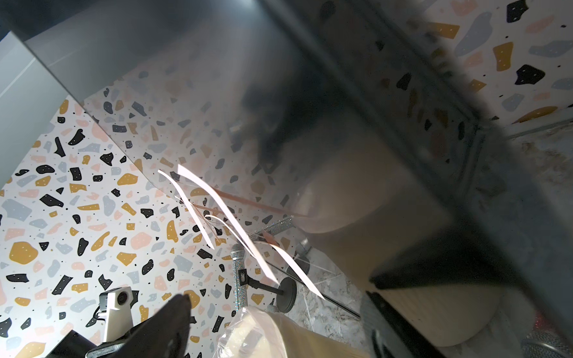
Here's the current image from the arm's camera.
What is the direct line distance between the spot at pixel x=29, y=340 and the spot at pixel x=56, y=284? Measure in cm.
13.8 centimetres
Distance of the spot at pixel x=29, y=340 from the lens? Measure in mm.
573 millimetres
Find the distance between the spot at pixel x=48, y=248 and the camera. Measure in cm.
62.7 centimetres
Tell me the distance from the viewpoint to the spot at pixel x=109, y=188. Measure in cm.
72.7 centimetres
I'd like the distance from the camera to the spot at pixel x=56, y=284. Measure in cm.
62.0 centimetres
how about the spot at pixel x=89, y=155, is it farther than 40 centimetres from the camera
yep
